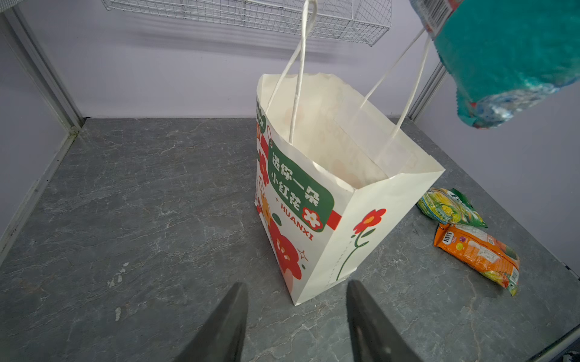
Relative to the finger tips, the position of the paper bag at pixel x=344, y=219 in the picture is higher.
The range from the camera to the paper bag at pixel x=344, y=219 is 181 millimetres.
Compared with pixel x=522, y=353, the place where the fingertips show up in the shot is higher.
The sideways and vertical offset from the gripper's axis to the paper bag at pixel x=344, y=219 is 47 millimetres to the right and 24 millimetres down.
